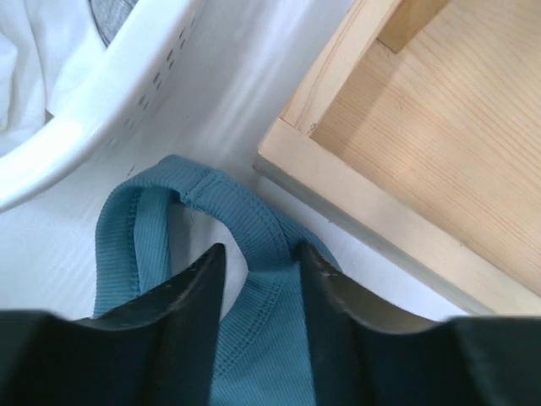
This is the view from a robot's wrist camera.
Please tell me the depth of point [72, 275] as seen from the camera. About 16.4cm
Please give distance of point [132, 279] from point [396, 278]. About 13.7cm
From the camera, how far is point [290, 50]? About 17.6cm
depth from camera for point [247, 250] About 14.8cm
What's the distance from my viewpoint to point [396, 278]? About 17.9cm
